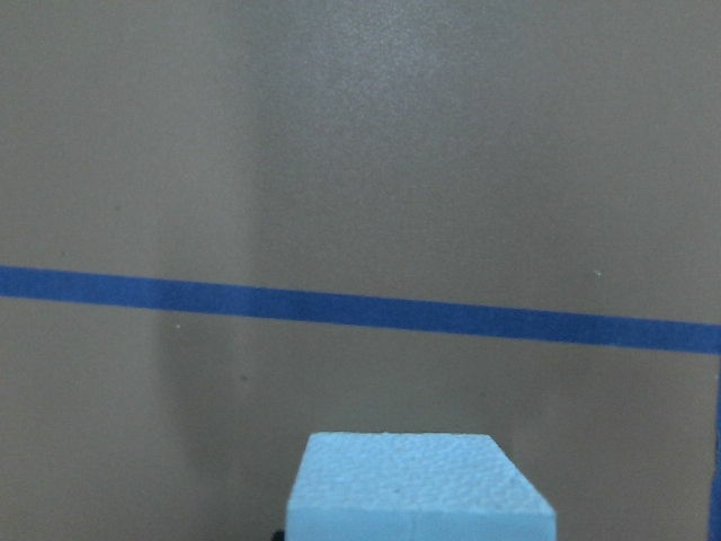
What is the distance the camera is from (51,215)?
6.82 inches

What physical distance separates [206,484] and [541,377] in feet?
0.39

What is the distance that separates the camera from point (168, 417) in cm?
17.3

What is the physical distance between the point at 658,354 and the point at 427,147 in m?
0.11

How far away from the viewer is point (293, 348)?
17.5cm

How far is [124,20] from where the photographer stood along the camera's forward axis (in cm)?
17.4

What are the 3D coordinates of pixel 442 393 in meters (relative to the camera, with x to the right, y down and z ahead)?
(0.027, 0.042, 0.176)

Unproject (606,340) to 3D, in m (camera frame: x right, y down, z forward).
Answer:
(0.084, 0.025, 0.177)

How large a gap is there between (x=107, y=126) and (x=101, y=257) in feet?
0.14

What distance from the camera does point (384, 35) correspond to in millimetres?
176

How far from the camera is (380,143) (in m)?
0.18

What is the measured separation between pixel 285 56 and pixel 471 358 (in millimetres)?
120

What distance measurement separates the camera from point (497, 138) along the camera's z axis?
17.7 cm

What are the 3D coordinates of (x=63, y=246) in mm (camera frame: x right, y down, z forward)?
(-99, -8, 173)

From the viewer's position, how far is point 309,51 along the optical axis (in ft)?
0.58

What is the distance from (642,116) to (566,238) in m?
0.05

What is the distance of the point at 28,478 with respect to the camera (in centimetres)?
17.2

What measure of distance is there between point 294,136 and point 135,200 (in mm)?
57
